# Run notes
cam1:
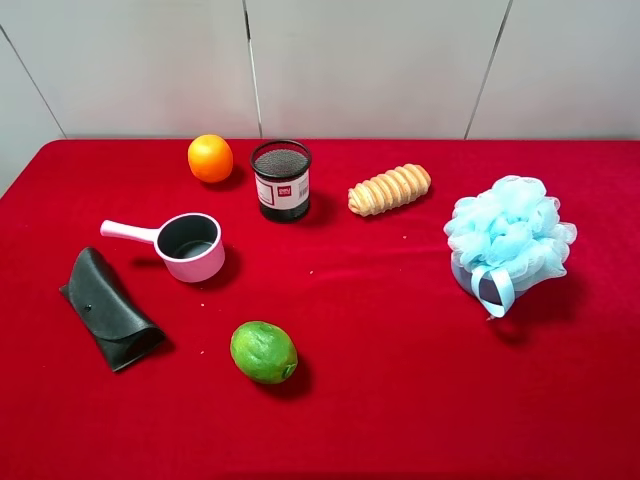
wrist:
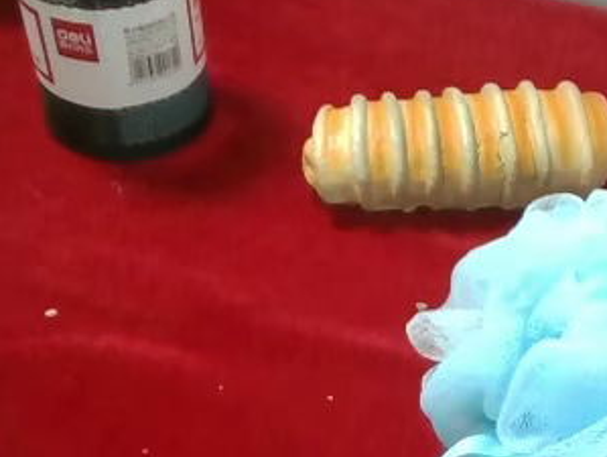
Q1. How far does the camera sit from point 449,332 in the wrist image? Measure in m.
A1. 0.395 m

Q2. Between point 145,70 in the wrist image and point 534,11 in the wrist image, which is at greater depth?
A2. Point 534,11 in the wrist image

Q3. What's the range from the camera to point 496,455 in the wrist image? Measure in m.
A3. 0.366 m

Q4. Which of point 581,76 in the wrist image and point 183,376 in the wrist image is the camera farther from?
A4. Point 581,76 in the wrist image

